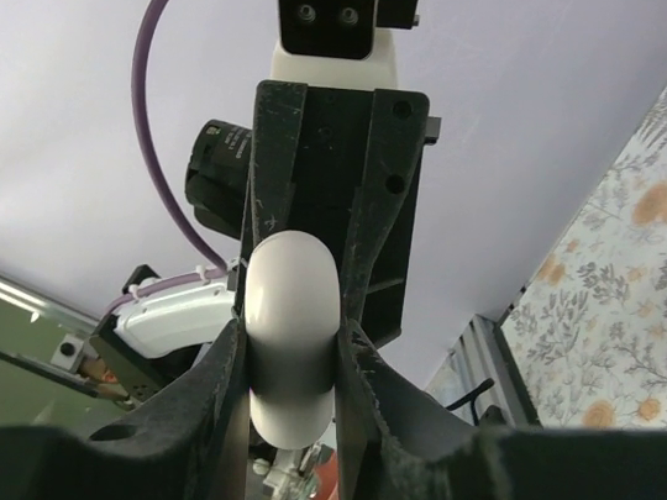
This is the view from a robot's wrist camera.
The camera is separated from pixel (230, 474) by 8.8 cm.
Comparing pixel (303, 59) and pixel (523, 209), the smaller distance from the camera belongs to pixel (303, 59).
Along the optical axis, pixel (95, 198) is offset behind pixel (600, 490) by 78.1 cm.
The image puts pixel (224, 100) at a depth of 74.5 cm.
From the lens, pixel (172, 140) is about 77.0 cm away.
